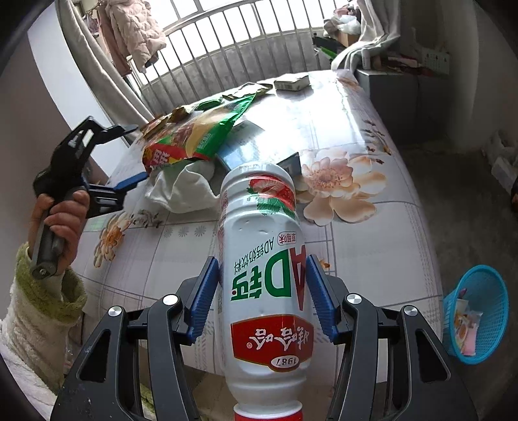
Is the breadth of the red-and-green strawberry label at pixel x=274, y=193 smaller than 1.5 cm?
[a] No
[b] Yes
[a] No
Which of the red-and-green strawberry label at pixel x=274, y=193 and the flat pale carton at pixel x=291, y=82 is at the front, depth-wise?
[a] the red-and-green strawberry label
[b] the flat pale carton
[a] the red-and-green strawberry label
Tell me how far into the scene the floral glossy cover at pixel x=356, y=227 sits, measured from the camera.
[a] 16.4 cm
[b] 8.2 cm
[c] 4.1 cm
[d] 2.1 cm
[a] 16.4 cm
